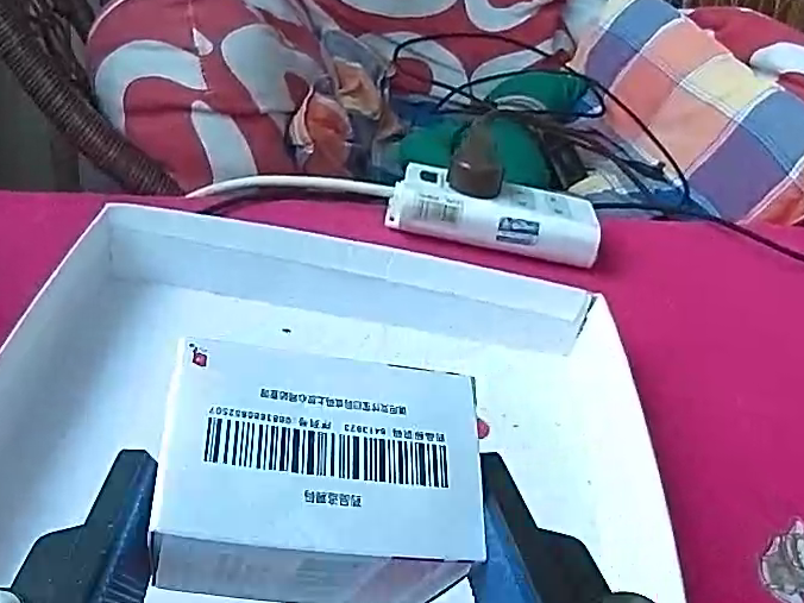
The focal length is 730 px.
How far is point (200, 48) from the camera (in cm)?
45.4
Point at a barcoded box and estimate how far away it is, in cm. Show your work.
Location: (305, 476)
Opposite edges: (160, 460), (480, 497)
Apparent span = sqrt((480 - 160)^2 + (497 - 460)^2) = 322 px
Physical span ≈ 4.6 cm
Depth = focal length * physical span / apparent span = 730 * 4.6 / 322 = 10.4 cm
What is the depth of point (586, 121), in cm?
69.3
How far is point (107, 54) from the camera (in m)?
0.470
